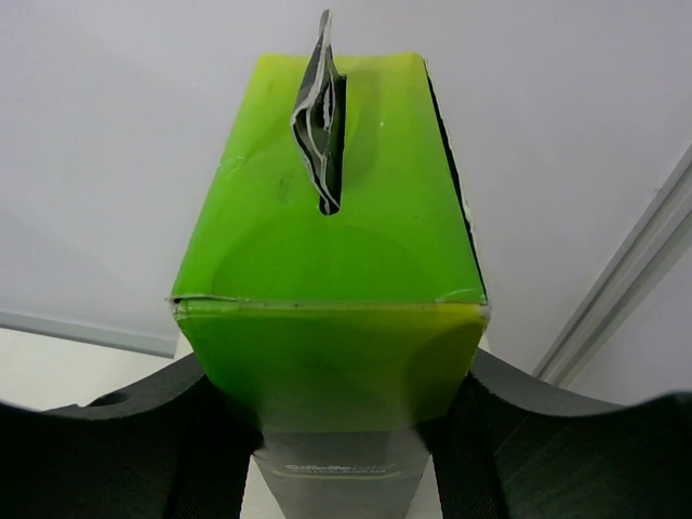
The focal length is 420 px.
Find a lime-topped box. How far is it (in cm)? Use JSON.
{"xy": [340, 321], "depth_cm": 6.8}
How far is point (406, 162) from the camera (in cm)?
8.7
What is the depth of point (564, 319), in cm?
47.5
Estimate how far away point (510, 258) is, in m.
0.420
